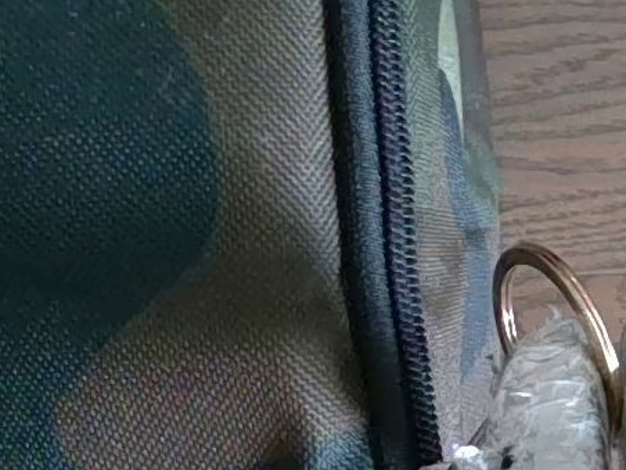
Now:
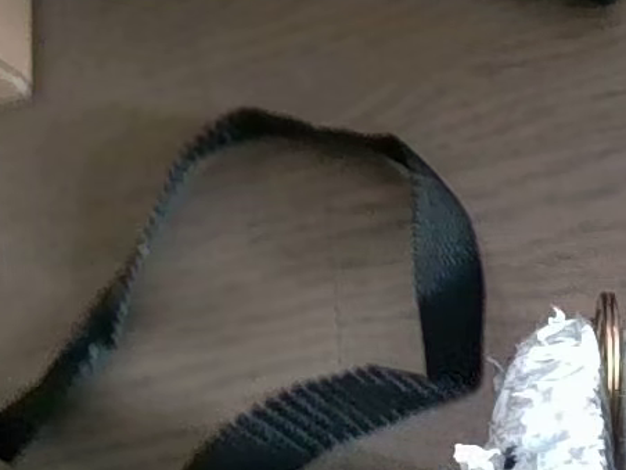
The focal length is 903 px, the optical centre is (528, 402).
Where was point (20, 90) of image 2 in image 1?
out of view
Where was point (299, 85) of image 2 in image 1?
out of view
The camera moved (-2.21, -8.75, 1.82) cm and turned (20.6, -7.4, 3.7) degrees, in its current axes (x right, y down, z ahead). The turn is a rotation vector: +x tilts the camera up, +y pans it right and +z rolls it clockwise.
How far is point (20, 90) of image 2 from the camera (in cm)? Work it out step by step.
Match in image 1: out of view, so can't triangulate
Estimated depth ~ 40.6 cm
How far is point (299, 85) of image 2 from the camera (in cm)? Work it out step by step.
Match in image 1: out of view, so can't triangulate
Estimated depth ~ 41.4 cm
